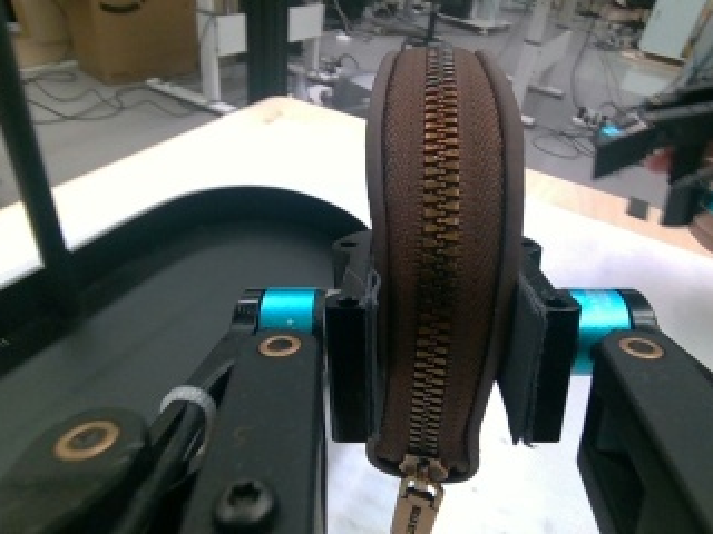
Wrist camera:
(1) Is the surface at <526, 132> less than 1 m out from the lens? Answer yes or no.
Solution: no
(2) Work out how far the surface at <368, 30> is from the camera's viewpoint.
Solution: 3.692 m
